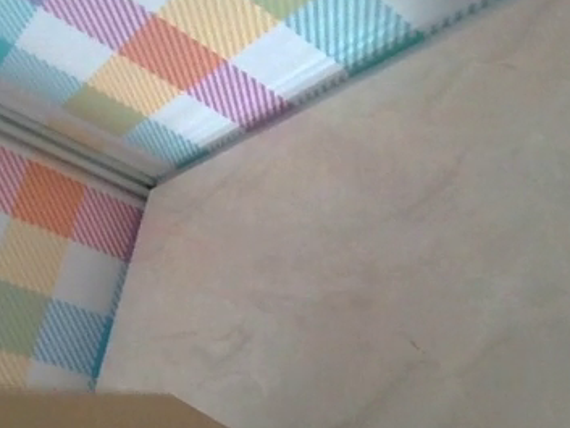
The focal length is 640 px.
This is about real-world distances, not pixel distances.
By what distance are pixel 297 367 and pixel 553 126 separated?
0.252 metres

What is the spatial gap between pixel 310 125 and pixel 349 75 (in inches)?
2.47

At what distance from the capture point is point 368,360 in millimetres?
447

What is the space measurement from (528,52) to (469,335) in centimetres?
20.0

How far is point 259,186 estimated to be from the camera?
2.195 feet

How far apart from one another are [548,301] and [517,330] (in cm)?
2.3

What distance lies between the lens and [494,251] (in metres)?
0.405

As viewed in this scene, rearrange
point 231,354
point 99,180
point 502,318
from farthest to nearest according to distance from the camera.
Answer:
1. point 99,180
2. point 231,354
3. point 502,318

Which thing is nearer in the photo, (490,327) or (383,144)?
(490,327)

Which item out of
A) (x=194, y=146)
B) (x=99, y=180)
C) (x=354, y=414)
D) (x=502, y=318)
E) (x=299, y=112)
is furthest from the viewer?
(x=99, y=180)

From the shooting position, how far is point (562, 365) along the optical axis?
34.1 cm

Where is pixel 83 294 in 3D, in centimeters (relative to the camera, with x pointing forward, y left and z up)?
(87.3, 28.5, -11.4)

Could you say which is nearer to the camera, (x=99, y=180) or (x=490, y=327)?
(x=490, y=327)

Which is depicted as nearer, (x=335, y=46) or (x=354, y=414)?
(x=354, y=414)

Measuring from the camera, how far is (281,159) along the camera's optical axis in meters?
0.656

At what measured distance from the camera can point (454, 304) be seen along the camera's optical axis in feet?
1.351

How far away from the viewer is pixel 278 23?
0.596 m

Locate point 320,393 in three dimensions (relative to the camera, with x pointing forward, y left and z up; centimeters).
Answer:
(47.1, -2.7, -13.5)

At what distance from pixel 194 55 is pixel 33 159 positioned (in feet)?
1.132

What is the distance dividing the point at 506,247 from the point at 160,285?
0.467 m

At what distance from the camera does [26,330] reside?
81.2 cm

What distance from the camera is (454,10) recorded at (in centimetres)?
54.3

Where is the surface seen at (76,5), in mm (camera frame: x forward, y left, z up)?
(626, 205, 205)
